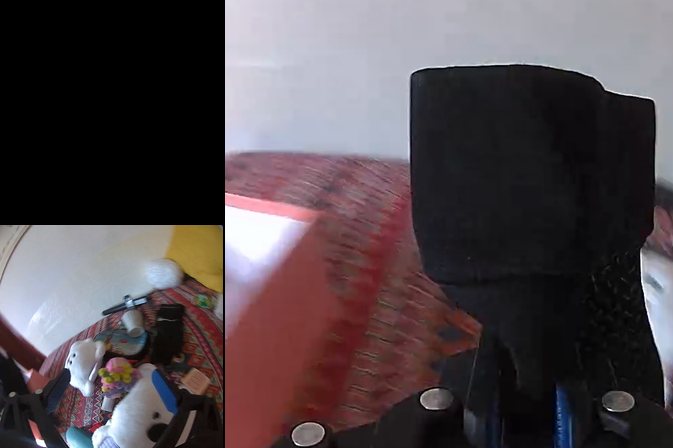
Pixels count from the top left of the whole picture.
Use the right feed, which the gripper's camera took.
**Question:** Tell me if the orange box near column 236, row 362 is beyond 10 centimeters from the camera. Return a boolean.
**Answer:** true

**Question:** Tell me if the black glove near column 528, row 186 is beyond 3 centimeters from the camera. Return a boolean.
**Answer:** true

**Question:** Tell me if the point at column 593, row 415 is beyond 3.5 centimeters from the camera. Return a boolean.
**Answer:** true

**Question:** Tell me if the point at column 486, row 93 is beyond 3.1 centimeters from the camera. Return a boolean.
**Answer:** true

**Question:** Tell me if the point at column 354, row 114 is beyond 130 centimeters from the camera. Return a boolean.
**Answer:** false

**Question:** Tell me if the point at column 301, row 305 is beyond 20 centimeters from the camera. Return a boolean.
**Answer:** true

